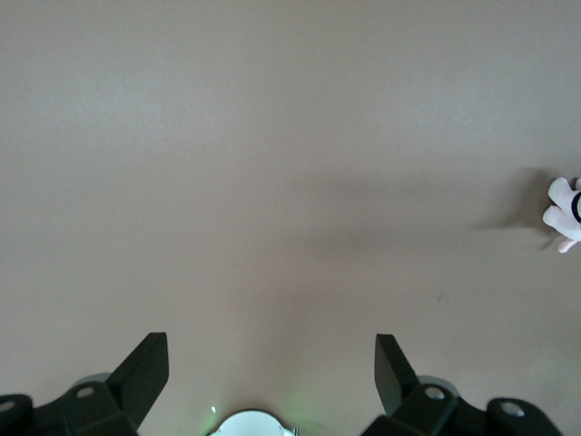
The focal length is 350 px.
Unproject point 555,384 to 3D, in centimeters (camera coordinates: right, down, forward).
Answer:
(59.8, 37.2, 79.8)

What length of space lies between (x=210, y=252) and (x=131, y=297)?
0.172 metres

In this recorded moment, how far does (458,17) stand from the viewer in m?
0.598

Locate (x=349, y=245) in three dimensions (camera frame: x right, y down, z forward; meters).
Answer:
(0.108, 0.045, 0.672)

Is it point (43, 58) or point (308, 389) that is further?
point (308, 389)

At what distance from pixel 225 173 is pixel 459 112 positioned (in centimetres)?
43.7

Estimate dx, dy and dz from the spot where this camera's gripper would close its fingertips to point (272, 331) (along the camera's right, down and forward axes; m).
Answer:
(-0.030, 0.156, 0.533)

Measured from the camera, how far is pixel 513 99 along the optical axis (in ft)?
2.097

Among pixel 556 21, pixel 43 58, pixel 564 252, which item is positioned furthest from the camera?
pixel 564 252

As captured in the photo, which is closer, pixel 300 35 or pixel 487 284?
pixel 300 35

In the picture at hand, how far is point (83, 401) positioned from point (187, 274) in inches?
22.43

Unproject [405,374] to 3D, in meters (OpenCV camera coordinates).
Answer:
(0.037, 0.051, 0.117)

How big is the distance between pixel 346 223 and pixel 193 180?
11.33 inches

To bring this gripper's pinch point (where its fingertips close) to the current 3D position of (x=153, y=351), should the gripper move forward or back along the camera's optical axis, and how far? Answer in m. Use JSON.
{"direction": "back", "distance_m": 0.029}

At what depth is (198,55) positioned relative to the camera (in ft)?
1.874

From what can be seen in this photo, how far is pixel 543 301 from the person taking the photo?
0.745m

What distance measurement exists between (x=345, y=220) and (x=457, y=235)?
9.09 inches

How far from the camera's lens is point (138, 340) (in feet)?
2.207

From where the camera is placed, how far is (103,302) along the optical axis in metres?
0.649

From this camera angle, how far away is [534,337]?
76.4 centimetres

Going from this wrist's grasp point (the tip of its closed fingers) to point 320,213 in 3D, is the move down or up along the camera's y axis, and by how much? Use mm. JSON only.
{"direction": "up", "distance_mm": 77}

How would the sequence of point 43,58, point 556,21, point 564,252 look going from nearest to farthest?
point 43,58, point 556,21, point 564,252

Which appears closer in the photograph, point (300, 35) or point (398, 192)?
point (300, 35)

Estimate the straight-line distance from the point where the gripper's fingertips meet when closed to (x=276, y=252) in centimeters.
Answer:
49.7

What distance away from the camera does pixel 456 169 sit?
65.9cm

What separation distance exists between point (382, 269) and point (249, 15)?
0.508m

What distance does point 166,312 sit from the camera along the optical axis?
0.666 m
